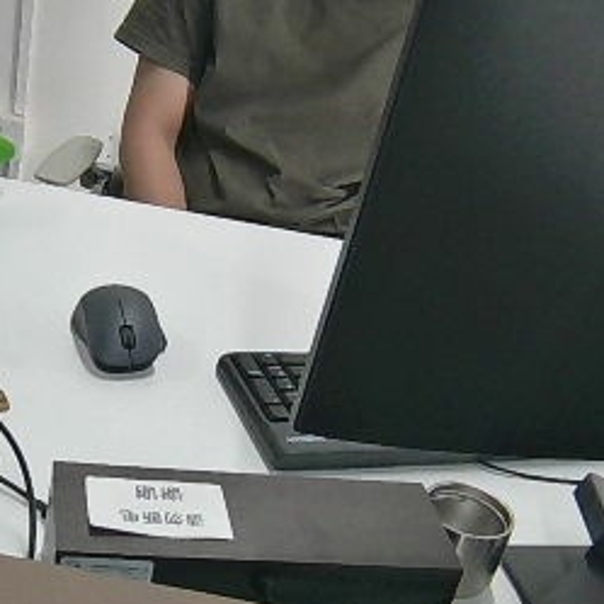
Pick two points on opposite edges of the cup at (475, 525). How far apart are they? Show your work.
Actual size ≈ 6.2 cm
Edge pixels: (465, 485), (489, 581)
Size in pixels = sqrt((489 - 465)^2 + (581 - 485)^2) = 99 px
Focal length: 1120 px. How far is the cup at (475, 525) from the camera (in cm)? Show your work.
Distance = focal length * actual size / size in pixels = 1120 * 6.2 / 99 = 70.1 cm
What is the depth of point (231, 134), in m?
1.448
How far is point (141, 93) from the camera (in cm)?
148.3
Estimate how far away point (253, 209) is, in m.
1.433
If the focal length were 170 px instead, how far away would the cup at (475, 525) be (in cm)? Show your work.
Distance = focal length * actual size / size in pixels = 170 * 6.2 / 99 = 10.6 cm
